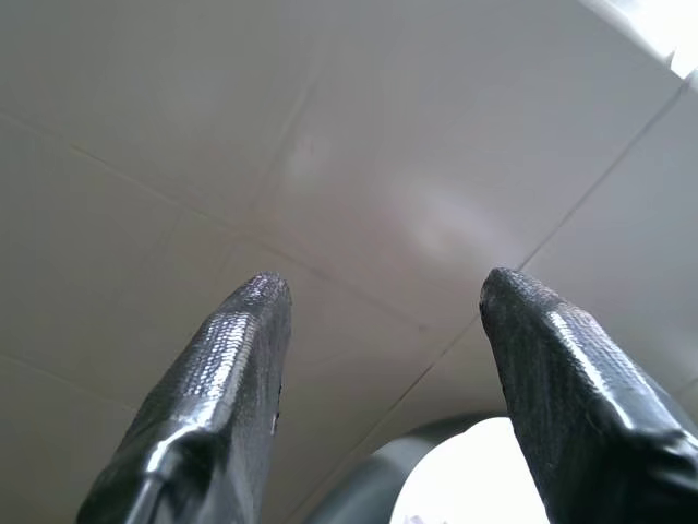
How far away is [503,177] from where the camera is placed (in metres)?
0.311

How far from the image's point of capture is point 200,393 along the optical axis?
0.060 meters

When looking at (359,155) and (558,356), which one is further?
(359,155)

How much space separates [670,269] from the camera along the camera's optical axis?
1.094 ft

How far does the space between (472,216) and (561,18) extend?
0.439ft

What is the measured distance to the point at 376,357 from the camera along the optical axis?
40.1 centimetres

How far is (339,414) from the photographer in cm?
44.0

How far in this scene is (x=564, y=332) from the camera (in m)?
0.069

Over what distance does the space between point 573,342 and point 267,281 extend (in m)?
0.058

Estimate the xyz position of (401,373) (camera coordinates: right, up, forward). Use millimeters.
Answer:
(49, -108, 408)

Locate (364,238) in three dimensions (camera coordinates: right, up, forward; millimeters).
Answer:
(13, 14, 344)

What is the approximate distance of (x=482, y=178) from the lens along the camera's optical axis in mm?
313

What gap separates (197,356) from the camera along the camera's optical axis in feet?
0.218

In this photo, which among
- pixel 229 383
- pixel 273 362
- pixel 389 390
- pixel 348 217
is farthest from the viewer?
pixel 389 390

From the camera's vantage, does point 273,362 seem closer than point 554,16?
Yes

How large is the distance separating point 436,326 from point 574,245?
0.411 feet

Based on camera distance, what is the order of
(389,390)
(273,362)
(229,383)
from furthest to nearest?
(389,390) → (273,362) → (229,383)

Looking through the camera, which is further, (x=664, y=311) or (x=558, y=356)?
(x=664, y=311)

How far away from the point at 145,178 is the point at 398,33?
0.689ft

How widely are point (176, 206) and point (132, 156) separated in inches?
1.84

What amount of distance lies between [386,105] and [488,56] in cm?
6.8

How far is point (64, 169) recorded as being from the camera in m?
0.339

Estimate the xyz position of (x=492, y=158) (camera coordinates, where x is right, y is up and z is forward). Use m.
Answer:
(0.099, 0.067, 0.305)
